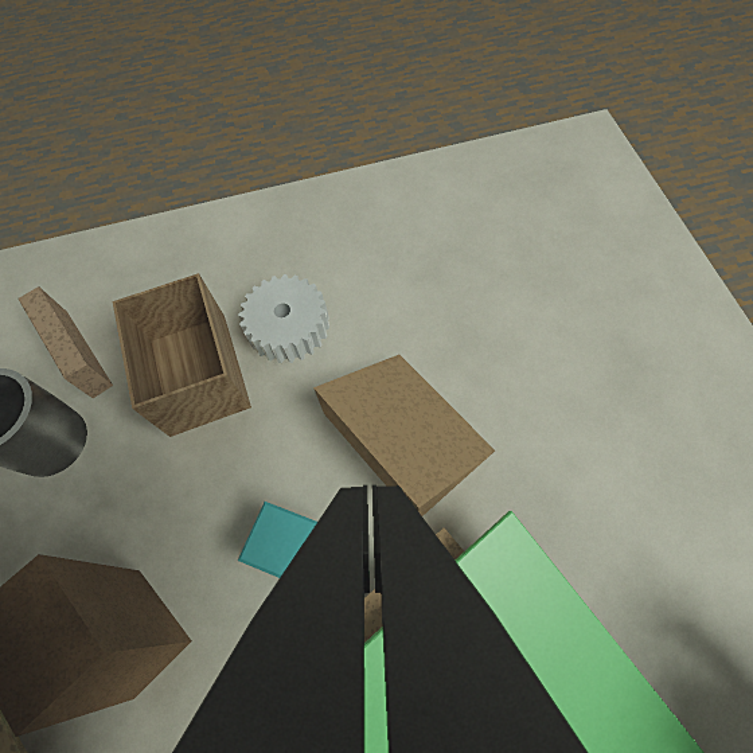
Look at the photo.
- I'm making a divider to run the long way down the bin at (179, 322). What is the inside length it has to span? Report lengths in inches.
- 2.6 inches
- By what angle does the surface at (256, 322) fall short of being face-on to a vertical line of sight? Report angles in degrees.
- 0 degrees
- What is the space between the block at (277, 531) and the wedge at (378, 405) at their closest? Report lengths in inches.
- 1.5 inches
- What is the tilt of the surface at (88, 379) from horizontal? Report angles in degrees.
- 90 degrees
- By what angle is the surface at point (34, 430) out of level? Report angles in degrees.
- 90 degrees
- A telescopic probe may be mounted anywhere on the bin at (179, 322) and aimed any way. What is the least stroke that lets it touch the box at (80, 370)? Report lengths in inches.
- 1.0 inches
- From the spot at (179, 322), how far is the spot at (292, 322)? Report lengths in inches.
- 2.9 inches
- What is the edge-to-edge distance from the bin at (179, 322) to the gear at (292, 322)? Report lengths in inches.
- 0.4 inches
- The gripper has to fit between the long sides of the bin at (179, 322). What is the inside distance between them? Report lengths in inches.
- 1.8 inches
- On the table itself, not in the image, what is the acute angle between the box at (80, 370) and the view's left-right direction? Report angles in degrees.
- 51 degrees
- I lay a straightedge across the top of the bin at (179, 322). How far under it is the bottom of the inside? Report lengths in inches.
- 1.7 inches
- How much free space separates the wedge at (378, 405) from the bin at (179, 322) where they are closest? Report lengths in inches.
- 1.7 inches
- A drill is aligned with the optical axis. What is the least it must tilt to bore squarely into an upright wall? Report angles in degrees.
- 65 degrees
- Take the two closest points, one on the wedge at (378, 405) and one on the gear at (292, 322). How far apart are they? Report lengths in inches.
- 1.4 inches
